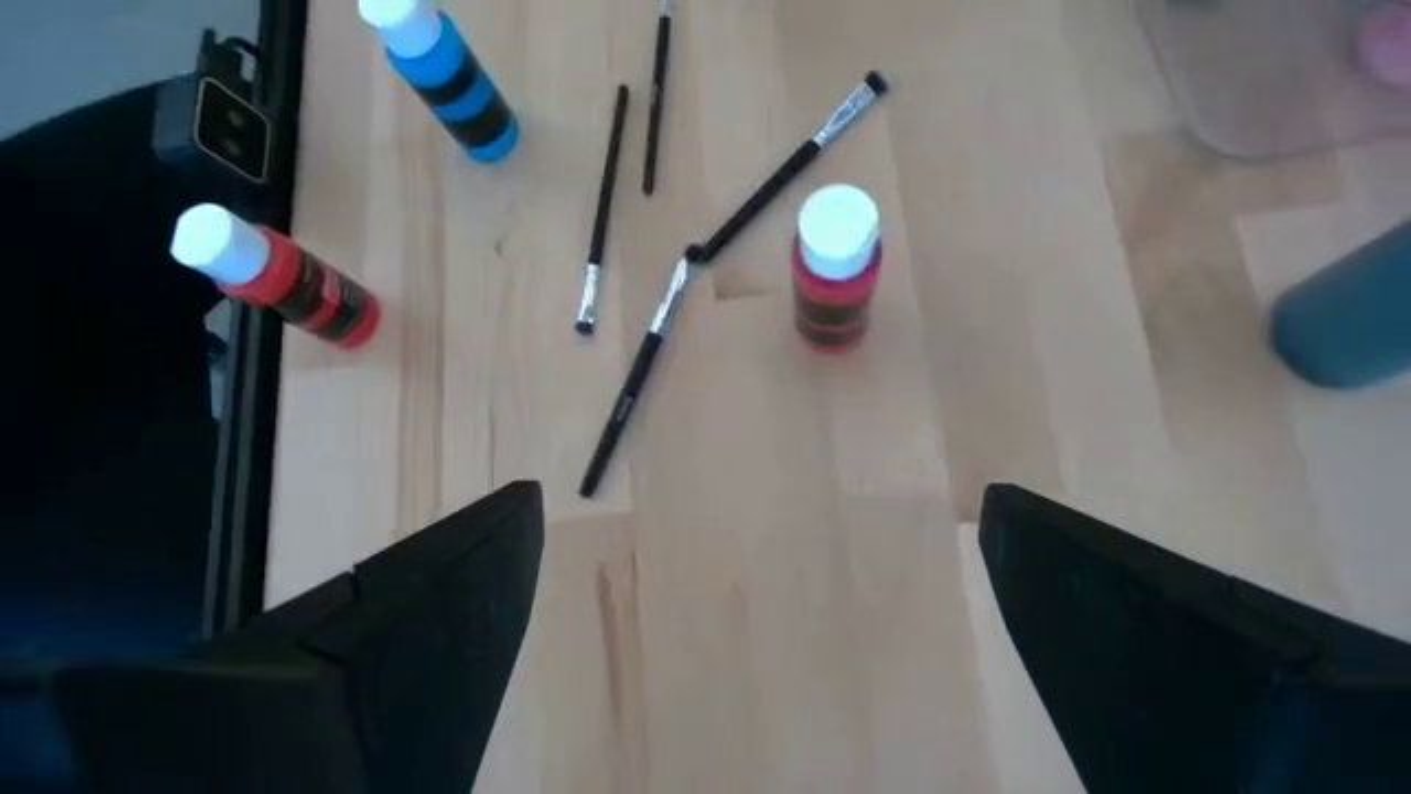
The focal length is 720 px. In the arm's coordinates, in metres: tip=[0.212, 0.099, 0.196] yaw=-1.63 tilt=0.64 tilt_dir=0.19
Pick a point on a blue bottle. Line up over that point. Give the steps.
Blue bottle: pixel (428, 54)
Spot straight below the gripper: (815, 558)
Gap right in the picture ≈ -0.157 m
Gap up in the picture ≈ 0.214 m
Picture right, in the arm's axes = (cos(yaw), sin(yaw)) = (cos(-1.63), sin(-1.63)) = (-0.059, -0.998)
Picture up, in the arm's axes = (-sin(yaw), cos(yaw)) = (0.998, -0.059)
Move = gap right × picture right + gap up × picture up = -0.157 × (-0.059, -0.998) + 0.214 × (0.998, -0.059) = (0.223, 0.144) m
New position = tip + move = (0.212, 0.099) + (0.223, 0.144) = (0.435, 0.243) m
Distance to move = √(0.223² + 0.144²) = 0.265 m
Lined up before the move (within 0.02 m)? 0.265 ≥ 0.02, so no
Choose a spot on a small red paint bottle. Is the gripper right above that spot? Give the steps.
Small red paint bottle: pixel (256, 263)
Spot straight below the gripper: (815, 558)
Gap right in the picture ≈ -0.223 m
Gap up in the picture ≈ 0.118 m
Picture right, in the arm's axes = (cos(yaw), sin(yaw)) = (cos(-1.63), sin(-1.63)) = (-0.059, -0.998)
Picture up, in the arm's axes = (-sin(yaw), cos(yaw)) = (0.998, -0.059)
Move = gap right × picture right + gap up × picture up = -0.223 × (-0.059, -0.998) + 0.118 × (0.998, -0.059) = (0.131, 0.216) m
New position = tip + move = (0.212, 0.099) + (0.131, 0.216) = (0.343, 0.315) m
Distance to move = √(0.131² + 0.216²) = 0.253 m
Lined up (within 0.02 m)? 0.253 ≥ 0.02, so no
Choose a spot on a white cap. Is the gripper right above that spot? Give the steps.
White cap: pixel (217, 243)
Spot straight below the gripper: (815, 558)
Gap right in the picture ≈ -0.226 m
Gap up in the picture ≈ 0.119 m
Picture right, in the arm's axes = (cos(yaw), sin(yaw)) = (cos(-1.63), sin(-1.63)) = (-0.059, -0.998)
Picture up, in the arm's axes = (-sin(yaw), cos(yaw)) = (0.998, -0.059)
Move = gap right × picture right + gap up × picture up = -0.226 × (-0.059, -0.998) + 0.119 × (0.998, -0.059) = (0.132, 0.219) m
New position = tip + move = (0.212, 0.099) + (0.132, 0.219) = (0.344, 0.318) m
Distance to move = √(0.132² + 0.219²) = 0.256 m
Lined up (within 0.02 m)? 0.256 ≥ 0.02, so no
